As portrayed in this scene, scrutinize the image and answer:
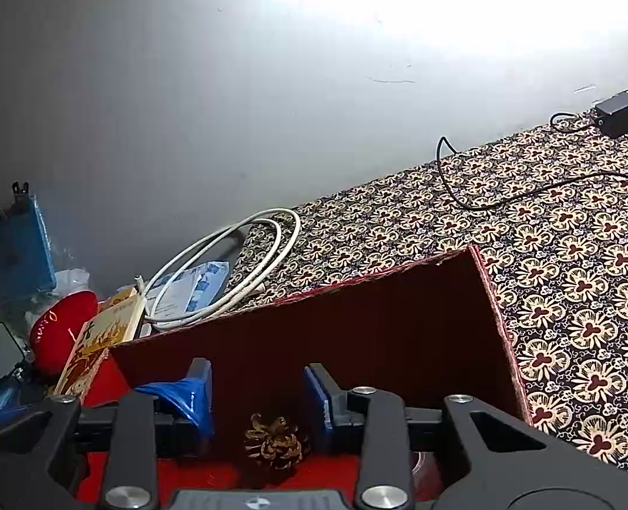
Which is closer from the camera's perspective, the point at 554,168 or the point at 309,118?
the point at 554,168

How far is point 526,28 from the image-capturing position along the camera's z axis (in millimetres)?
488

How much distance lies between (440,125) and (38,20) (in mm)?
652

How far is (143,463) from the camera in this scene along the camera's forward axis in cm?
6.1

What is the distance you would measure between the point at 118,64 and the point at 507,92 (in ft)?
1.877

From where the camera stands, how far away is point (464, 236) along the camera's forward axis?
44.5 cm

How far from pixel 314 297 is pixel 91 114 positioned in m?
0.568

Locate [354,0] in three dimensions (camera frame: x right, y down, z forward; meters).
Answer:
(0.062, -0.331, 0.503)

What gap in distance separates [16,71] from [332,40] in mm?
542

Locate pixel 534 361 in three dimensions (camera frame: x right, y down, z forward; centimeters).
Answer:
(16.8, 7.7, 29.3)

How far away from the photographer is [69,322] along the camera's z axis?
24.67 inches

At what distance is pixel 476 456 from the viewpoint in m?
0.066

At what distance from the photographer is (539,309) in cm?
32.9

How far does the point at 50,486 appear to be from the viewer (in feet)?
0.161

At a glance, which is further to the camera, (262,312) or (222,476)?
(222,476)

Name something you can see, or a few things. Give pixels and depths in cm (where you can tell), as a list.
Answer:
- black cord (529, 194)
- coiled white cable (237, 262)
- pine cone (275, 440): 29.3 cm
- box (378, 325): 27.3 cm
- patterned cloth (614, 291): 30.2 cm

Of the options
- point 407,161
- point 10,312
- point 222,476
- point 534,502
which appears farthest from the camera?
point 10,312

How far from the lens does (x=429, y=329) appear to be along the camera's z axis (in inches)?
10.54
